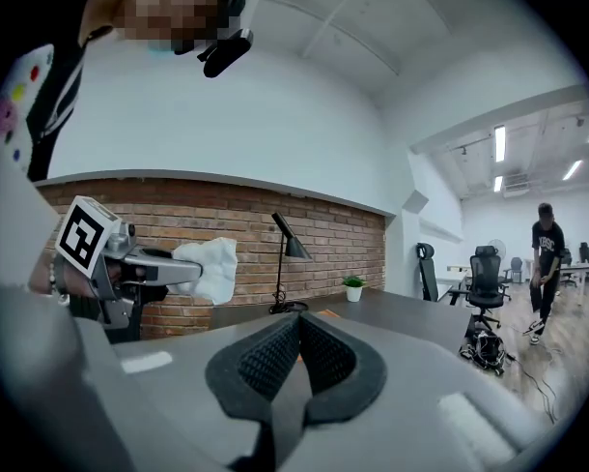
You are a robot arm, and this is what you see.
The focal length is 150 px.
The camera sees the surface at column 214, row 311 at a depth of 0.64 m.
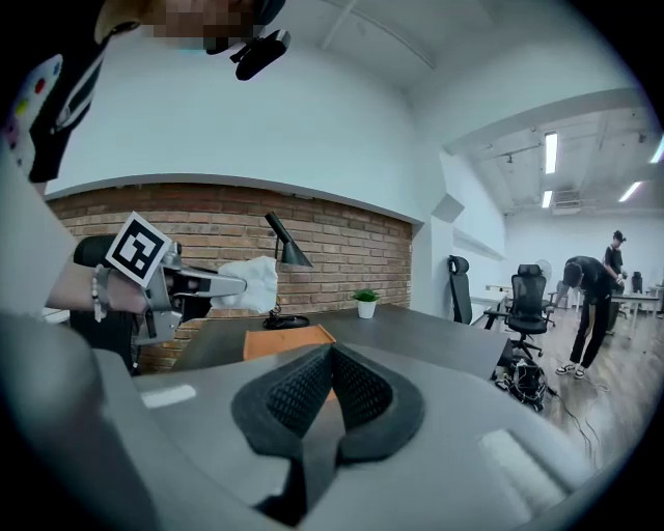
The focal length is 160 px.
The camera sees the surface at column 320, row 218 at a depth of 0.92 m.
